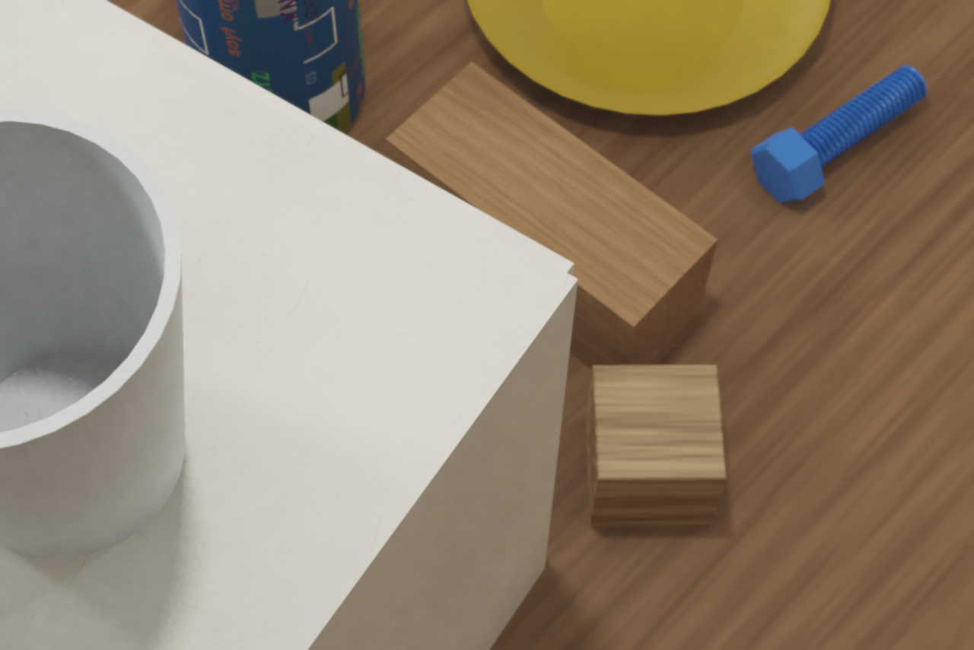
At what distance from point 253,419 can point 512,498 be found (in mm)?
107

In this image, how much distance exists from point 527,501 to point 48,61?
183mm

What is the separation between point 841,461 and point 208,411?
0.287m

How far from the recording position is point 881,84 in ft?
2.177

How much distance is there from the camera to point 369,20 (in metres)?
0.698

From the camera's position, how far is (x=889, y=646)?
0.573 meters

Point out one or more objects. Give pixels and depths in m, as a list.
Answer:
- bolt (832, 136): 0.650 m

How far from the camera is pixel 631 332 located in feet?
1.895

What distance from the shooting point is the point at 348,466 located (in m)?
0.387

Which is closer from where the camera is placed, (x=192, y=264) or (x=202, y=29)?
(x=192, y=264)

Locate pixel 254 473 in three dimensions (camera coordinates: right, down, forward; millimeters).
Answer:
(-53, 34, 386)

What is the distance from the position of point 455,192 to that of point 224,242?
193 mm

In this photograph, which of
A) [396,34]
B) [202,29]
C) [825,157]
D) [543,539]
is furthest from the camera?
[396,34]

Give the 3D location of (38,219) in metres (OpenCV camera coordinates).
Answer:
(-0.094, -0.022, 0.356)

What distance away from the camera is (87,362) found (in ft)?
1.293

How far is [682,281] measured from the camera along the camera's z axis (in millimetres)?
588

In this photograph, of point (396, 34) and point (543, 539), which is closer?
point (543, 539)

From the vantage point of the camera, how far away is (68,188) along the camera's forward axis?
346 mm
